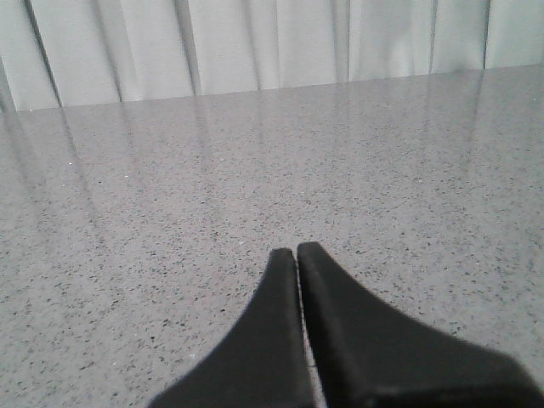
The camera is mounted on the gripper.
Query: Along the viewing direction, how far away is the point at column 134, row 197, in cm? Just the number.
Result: 37.9
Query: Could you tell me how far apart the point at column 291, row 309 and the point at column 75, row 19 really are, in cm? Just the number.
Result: 69.5
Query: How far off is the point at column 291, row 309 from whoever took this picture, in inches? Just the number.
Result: 3.1
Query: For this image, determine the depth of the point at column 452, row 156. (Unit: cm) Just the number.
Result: 39.7
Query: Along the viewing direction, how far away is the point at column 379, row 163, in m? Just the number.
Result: 0.398
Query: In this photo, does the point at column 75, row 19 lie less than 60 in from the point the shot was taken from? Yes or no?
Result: Yes.
